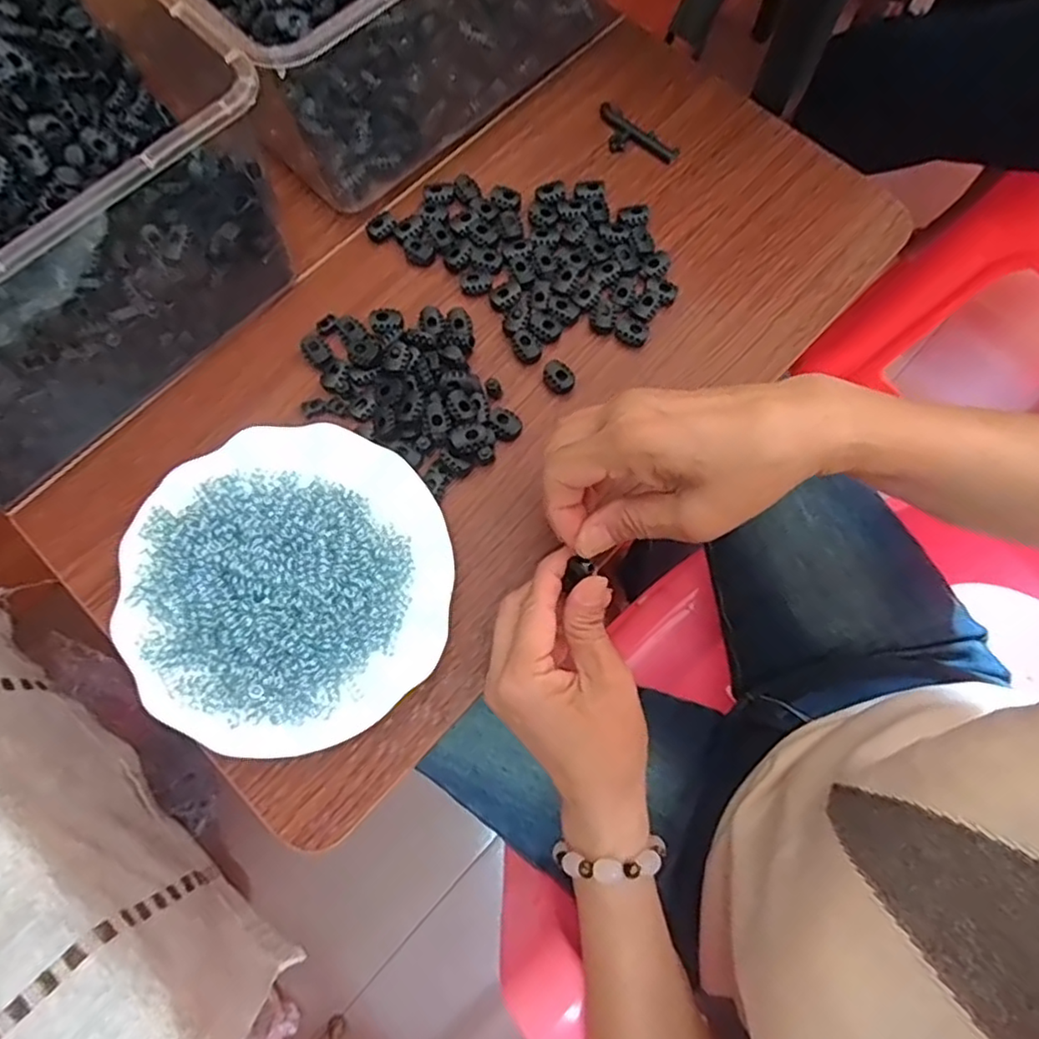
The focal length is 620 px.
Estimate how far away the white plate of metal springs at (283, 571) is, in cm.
35.7
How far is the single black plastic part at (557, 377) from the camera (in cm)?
41.4
